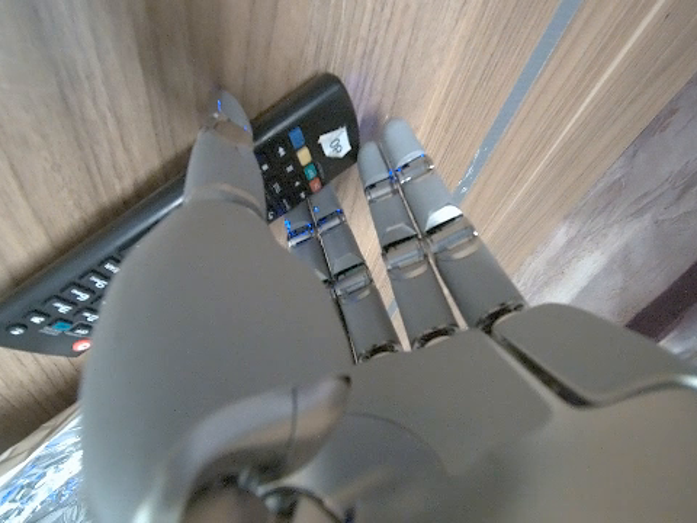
For this image, determine the depth of the remote at (310, 138). (Unit: m) Round it. Answer in a sentence.

That's 0.12 meters.

Give me the depth of pixel (302, 157). (Unit: m) Round it. Tell me briefly.

About 0.12 meters.

Let me know the depth of pixel (251, 100). (Unit: m) Round it. Answer in a sentence.

It's about 0.11 meters away.

Pixel (132, 108) is how far from the camera, in m? Round it. Tell me briefly.

Close to 0.09 meters.

